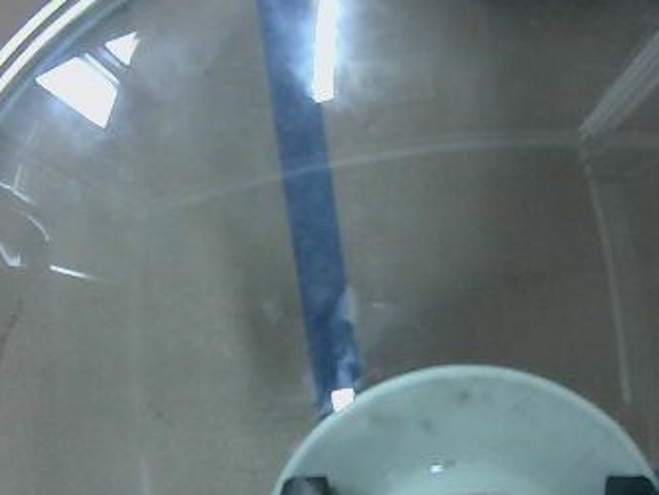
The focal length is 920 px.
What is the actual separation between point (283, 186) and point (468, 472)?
3.32 inches

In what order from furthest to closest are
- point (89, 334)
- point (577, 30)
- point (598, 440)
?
point (89, 334), point (577, 30), point (598, 440)

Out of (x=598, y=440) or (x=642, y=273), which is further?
(x=642, y=273)

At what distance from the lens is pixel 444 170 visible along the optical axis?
192 millimetres

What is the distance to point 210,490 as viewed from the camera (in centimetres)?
20.7

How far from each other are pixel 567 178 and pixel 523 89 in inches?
0.80

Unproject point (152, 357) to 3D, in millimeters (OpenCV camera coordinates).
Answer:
(-38, 24, 205)

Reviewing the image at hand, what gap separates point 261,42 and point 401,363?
0.07m

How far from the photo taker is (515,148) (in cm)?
19.0

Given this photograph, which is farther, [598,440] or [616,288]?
[616,288]

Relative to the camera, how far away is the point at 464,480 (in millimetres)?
130

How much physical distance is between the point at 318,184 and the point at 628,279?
6.8 centimetres

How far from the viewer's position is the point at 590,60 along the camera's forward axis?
0.18 metres

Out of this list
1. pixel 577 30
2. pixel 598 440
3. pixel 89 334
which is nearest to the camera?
pixel 598 440

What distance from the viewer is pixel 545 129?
18.8cm

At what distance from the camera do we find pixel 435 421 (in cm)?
14.1

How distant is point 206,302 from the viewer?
0.20 metres

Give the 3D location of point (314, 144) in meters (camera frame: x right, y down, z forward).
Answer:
(-0.003, -0.021, 0.194)

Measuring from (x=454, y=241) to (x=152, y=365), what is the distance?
7.1 cm

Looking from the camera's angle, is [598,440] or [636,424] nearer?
[598,440]

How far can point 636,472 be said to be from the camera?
0.14 meters

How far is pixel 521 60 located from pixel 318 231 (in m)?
0.06

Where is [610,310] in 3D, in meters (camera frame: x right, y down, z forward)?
(0.060, 0.013, 0.193)
